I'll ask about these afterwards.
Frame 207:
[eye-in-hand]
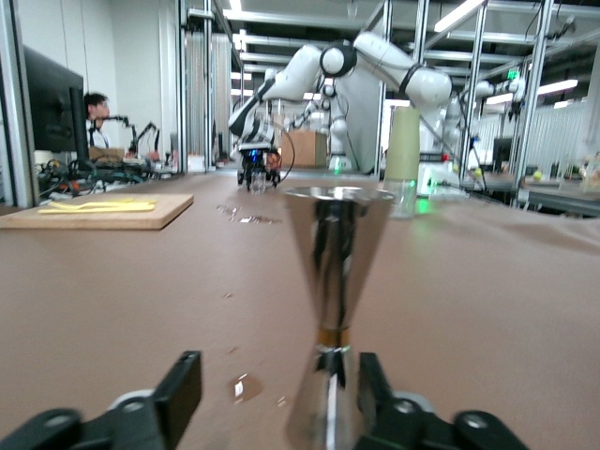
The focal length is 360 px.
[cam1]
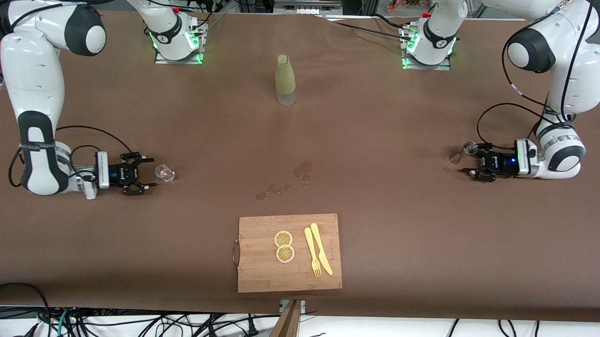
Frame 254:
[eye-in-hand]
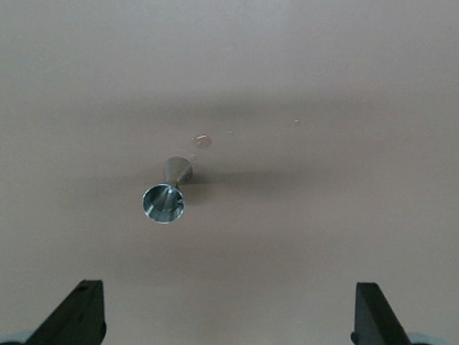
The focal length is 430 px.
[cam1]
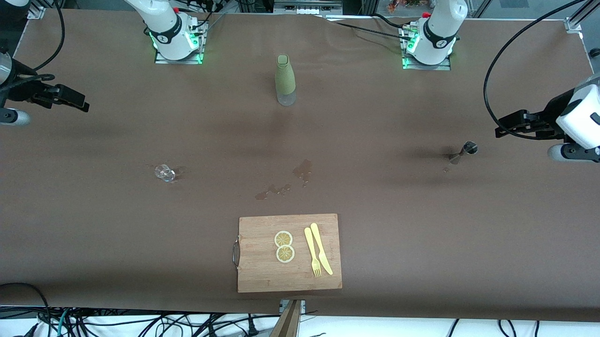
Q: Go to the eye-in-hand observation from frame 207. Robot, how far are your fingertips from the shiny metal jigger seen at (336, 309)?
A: 1.4 inches
